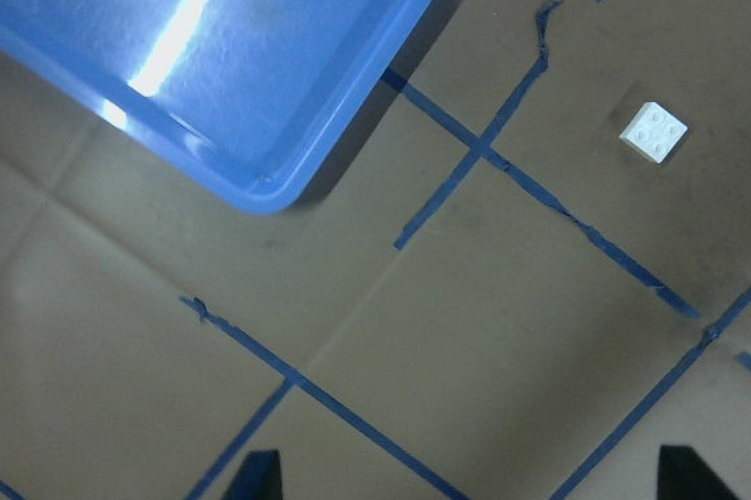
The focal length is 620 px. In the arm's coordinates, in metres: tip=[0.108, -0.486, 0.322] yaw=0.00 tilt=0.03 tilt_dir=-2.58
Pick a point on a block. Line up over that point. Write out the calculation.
Block: at (654, 130)
Where the gripper would land: (446, 261)
Offset right in the picture ≈ 0.151 m
Offset up in the picture ≈ 0.096 m
Picture right, in the arm's axes = (cos(yaw), sin(yaw)) = (cos(0.00), sin(0.00)) = (1.000, 0.000)
Picture up, in the arm's axes = (-sin(yaw), cos(yaw)) = (0.000, 1.000)
Move = offset right · picture right + offset up · picture up = 0.151 · (1.000, 0.000) + 0.096 · (0.000, 1.000) = (0.151, 0.096) m
Target = tip + move = (0.108, -0.486) + (0.151, 0.096) = (0.259, -0.390) m
Distance to move = √(0.151² + 0.096²) = 0.179 m
Lined up already (within 0.02 m)? 0.179 ≥ 0.02, so no
